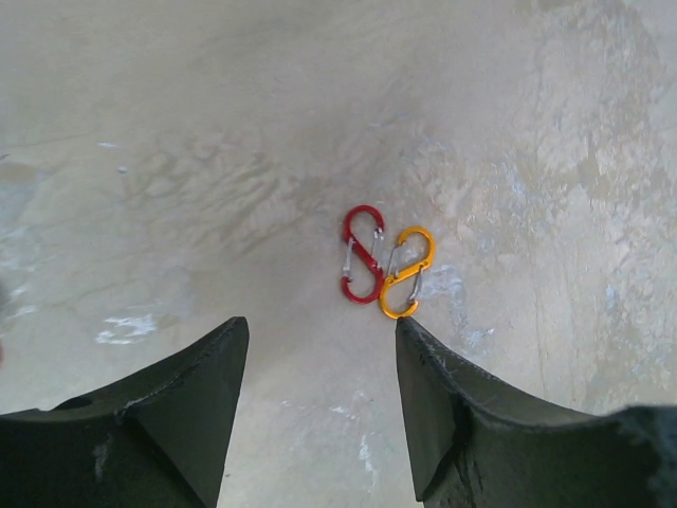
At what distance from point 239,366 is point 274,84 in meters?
0.15

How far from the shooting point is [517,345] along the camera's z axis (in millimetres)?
245

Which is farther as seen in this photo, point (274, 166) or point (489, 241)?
point (489, 241)

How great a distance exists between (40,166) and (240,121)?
0.09m

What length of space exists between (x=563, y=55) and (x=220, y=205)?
0.784 ft

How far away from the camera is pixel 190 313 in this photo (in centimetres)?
19.3

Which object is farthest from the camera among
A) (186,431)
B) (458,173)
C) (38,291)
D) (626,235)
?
(626,235)

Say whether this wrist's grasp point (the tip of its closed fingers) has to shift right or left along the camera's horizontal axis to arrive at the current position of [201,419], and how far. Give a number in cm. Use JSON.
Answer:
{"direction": "left", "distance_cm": 2.5}

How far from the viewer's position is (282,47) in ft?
0.70

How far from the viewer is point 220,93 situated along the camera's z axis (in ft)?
0.66

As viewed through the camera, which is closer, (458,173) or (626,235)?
(458,173)

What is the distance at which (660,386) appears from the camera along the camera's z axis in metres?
0.28

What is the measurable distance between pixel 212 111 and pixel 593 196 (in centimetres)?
24.1

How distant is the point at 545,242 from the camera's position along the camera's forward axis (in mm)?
255

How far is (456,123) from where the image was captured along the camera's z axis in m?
0.24

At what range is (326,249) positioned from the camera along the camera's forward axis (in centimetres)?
21.4

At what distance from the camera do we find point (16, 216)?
17.5cm

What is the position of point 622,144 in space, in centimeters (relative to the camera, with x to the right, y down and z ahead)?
(19.0, -7.7, 27.8)

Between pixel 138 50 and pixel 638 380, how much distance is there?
354 mm

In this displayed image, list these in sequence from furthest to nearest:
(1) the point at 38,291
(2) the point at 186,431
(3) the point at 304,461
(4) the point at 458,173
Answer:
(4) the point at 458,173 > (3) the point at 304,461 > (1) the point at 38,291 > (2) the point at 186,431

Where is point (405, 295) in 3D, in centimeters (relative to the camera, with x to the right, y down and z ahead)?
(3.4, 2.1, 22.4)

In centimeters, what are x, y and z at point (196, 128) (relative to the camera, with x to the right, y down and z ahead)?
(-7.1, -6.2, 19.8)

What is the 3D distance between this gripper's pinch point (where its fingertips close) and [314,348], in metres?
0.07

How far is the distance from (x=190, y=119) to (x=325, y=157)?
0.07 m

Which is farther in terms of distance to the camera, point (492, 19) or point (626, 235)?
point (626, 235)

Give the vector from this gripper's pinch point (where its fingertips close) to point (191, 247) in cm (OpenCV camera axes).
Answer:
(-6.4, -3.0, 4.7)

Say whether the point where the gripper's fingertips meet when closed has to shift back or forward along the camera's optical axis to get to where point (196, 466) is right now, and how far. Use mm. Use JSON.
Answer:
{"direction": "back", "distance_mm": 55}
